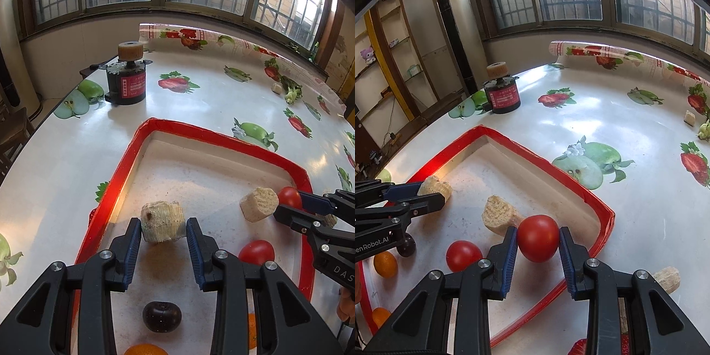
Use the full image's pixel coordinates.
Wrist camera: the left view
Which is farther out, the red-rimmed tray at pixel x=122, y=175 or the pale corn-cob chunk at pixel x=163, y=225?
The red-rimmed tray
Which is farther out, the dark plum at pixel x=162, y=317 or the red label at pixel x=127, y=81?
The red label
Which is farther out, point x=277, y=167 or point x=239, y=60?
Point x=239, y=60
Which is farther out, point x=264, y=244 or point x=157, y=41?
Point x=157, y=41
